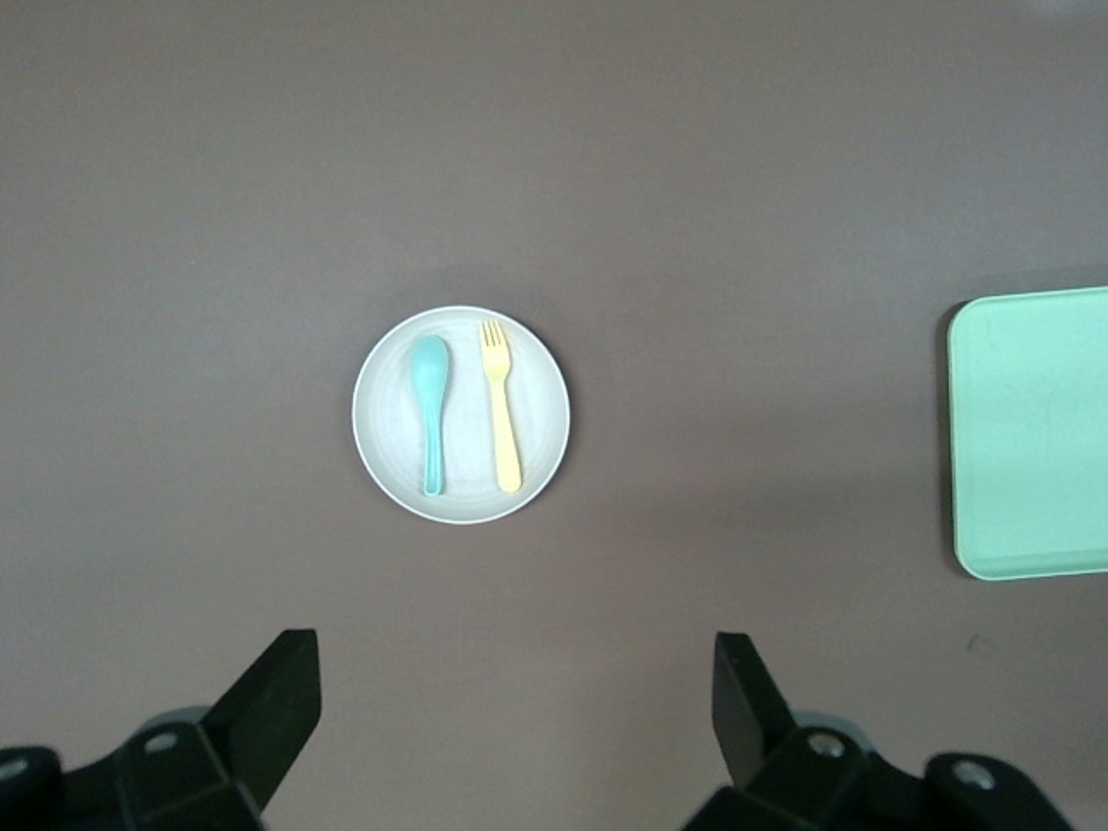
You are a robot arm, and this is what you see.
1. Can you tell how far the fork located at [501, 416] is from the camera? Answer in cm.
62.2 centimeters
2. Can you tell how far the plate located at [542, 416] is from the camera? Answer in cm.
62.4 centimeters
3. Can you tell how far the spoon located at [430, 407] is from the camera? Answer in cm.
61.9 centimeters
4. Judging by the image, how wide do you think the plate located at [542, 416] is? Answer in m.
0.201 meters
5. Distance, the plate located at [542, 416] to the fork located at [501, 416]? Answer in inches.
1.5 inches
